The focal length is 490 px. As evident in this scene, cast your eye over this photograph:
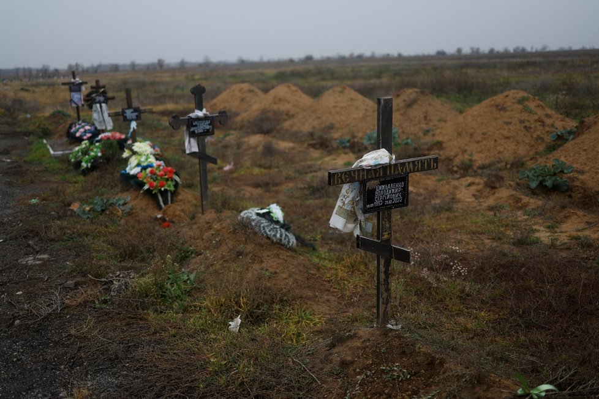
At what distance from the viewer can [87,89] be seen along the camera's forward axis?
133 ft

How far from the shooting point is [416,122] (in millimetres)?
16703

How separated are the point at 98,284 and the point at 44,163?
9.17 m

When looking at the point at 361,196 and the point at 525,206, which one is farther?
the point at 525,206

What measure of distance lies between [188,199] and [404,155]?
6443 mm

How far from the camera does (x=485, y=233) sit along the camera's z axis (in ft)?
24.9

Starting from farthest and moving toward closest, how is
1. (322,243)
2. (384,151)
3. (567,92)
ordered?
(567,92) > (322,243) > (384,151)

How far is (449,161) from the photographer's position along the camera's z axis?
12.8 m

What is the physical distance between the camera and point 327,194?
10.1 metres

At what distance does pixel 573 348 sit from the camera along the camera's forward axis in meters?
4.01

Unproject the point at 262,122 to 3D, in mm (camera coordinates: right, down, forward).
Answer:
(-1550, -3215, 20531)

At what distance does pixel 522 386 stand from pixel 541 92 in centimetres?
1995

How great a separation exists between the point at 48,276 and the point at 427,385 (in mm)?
4776

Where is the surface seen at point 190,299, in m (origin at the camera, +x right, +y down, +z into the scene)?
(-1.19, 1.09, 5.33)

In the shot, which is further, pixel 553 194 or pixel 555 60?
pixel 555 60

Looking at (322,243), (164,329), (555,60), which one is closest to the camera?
(164,329)

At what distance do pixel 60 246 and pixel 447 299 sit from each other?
527 centimetres

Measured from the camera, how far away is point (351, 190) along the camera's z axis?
4016mm

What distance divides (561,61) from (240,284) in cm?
3340

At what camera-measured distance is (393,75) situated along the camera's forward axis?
39625 millimetres

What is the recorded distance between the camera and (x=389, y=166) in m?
3.95

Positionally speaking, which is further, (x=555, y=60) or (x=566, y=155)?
(x=555, y=60)

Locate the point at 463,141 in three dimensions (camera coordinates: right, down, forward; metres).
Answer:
(4.42, -1.57, 13.19)
